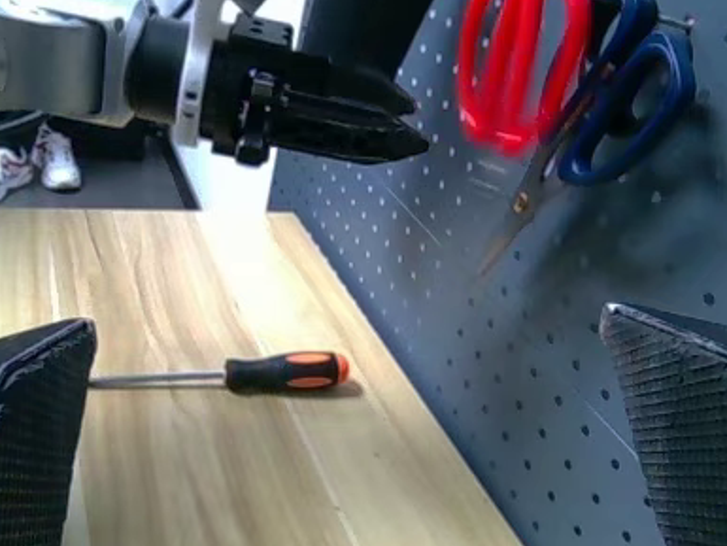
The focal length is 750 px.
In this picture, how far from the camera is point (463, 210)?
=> Somewhere near 19.7in.
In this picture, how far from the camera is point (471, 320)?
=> Somewhere near 19.8in.
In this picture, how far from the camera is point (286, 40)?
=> Somewhere near 13.5in.
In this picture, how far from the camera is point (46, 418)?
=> Somewhere near 3.2in.
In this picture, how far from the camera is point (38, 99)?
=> Somewhere near 12.5in.
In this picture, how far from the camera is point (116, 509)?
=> Somewhere near 15.5in.
